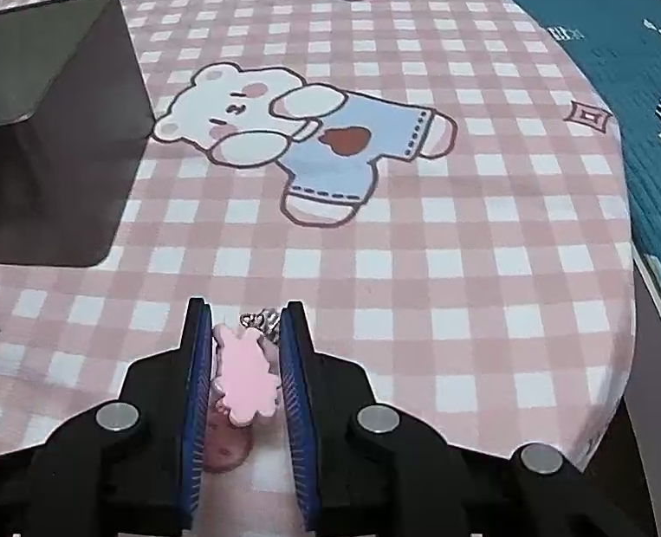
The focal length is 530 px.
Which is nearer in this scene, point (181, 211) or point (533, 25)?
point (181, 211)

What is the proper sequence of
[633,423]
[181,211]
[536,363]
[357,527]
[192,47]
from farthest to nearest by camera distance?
[633,423] > [192,47] > [181,211] > [536,363] > [357,527]

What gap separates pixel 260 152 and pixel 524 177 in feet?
0.36

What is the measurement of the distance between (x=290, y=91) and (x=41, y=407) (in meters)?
0.18

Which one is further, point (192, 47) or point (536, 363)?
point (192, 47)

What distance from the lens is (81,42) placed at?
6.19 inches

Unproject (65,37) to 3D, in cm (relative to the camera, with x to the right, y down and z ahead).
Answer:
(-9.4, -8.2, 16.2)

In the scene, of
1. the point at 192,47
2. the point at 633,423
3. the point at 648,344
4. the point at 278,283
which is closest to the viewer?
the point at 278,283

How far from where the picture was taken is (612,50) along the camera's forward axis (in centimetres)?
76.7

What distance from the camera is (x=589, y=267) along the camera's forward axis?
173 millimetres

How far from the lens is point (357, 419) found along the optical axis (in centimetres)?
8.0

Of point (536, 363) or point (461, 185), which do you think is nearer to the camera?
point (536, 363)

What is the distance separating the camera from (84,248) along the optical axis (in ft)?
0.58

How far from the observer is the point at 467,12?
287 millimetres

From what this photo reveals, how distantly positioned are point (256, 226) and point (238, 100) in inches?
3.22

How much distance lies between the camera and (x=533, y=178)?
201 millimetres

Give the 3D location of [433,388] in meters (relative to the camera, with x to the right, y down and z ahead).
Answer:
(0.030, 0.035, 0.152)

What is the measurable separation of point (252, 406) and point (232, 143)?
137 millimetres

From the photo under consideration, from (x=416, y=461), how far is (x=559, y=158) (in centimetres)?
17.4

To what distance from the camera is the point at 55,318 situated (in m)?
0.17

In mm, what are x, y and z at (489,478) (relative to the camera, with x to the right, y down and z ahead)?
(25, 32, 74)

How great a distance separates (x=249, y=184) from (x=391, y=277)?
0.228 feet

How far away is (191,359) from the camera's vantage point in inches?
3.63
